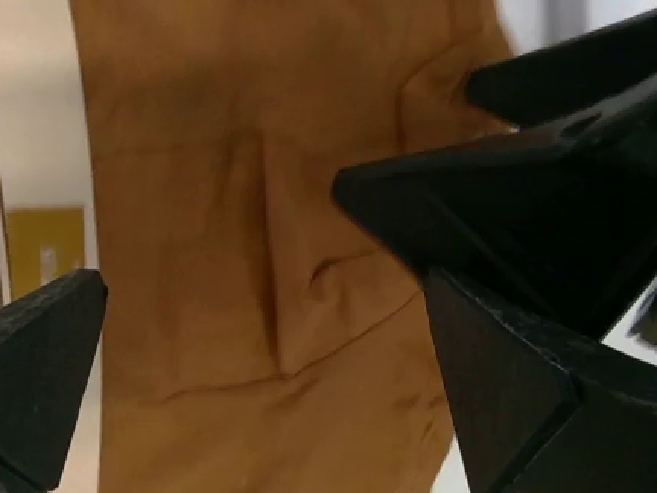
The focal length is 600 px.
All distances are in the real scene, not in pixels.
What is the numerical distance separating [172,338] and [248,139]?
8.1 cm

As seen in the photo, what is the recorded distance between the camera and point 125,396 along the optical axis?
0.220 metres

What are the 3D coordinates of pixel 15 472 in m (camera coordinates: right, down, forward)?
(-0.055, 0.040, 0.102)

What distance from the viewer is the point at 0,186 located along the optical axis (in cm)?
18.7

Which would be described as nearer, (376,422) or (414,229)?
(414,229)

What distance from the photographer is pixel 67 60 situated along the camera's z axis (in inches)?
7.35

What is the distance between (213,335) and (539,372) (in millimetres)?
162

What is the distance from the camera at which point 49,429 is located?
0.380ft

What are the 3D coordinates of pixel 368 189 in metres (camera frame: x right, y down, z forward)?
(0.011, -0.016, 0.163)

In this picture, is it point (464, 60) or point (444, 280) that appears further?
point (464, 60)

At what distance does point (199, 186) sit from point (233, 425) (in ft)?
0.329

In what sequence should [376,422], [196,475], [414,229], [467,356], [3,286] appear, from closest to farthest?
[467,356], [414,229], [3,286], [196,475], [376,422]

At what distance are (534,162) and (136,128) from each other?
0.448 ft

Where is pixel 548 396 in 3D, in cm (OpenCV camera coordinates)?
(3.1, 2.1, 8.7)

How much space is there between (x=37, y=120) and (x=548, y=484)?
0.583 ft

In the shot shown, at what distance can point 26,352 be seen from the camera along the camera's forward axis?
105 millimetres

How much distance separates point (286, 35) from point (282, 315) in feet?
0.362

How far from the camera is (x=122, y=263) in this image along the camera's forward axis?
0.691 ft

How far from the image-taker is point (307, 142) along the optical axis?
0.765ft

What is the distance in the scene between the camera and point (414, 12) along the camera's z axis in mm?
244

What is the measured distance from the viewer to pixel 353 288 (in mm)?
260

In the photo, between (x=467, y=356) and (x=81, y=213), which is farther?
(x=81, y=213)

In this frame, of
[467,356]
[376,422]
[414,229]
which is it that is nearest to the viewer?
[467,356]
